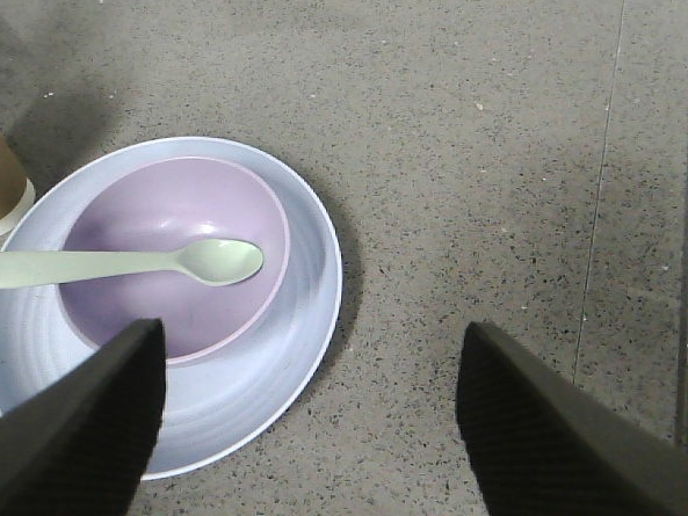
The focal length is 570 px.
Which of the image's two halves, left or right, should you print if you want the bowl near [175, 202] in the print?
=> Left.
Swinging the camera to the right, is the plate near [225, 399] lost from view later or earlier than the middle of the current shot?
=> Earlier.
